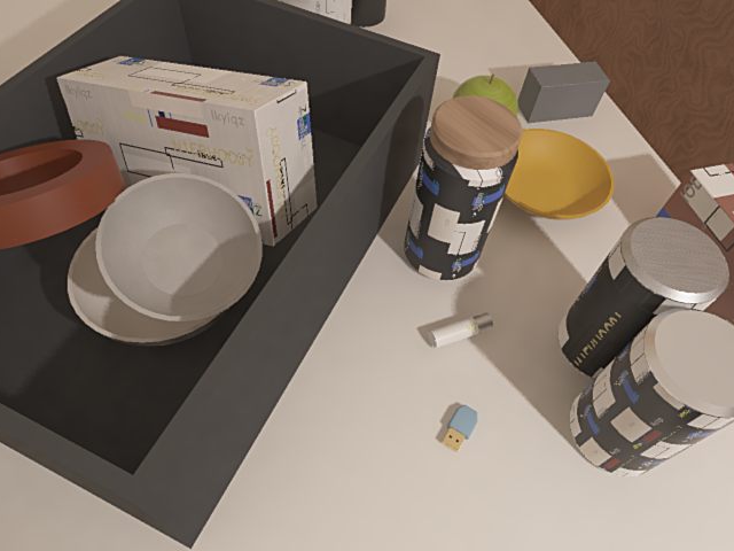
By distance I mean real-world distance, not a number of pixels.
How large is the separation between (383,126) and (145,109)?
161mm

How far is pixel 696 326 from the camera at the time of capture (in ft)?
1.022

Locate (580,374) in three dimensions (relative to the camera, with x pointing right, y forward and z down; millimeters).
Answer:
(164, 426, 76)

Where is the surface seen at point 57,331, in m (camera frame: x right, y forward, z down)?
(-0.231, 0.415, 0.042)

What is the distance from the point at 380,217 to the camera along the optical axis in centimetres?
47.5

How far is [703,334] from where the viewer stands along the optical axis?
30.9cm

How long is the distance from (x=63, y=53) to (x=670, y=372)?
463 millimetres

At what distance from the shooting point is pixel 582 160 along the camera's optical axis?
0.537 m

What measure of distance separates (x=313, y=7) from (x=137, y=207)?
30.6 centimetres

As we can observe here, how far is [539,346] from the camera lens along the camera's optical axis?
0.438m

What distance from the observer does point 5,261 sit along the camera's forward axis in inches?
17.44

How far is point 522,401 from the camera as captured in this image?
0.410 metres

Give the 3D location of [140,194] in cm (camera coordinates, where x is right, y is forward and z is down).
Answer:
(-14.6, 36.0, -5.2)

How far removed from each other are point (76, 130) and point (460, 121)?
0.281m

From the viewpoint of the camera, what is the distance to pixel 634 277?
1.098 ft

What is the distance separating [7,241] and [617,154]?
1.764 feet

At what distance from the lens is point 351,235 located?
1.338ft
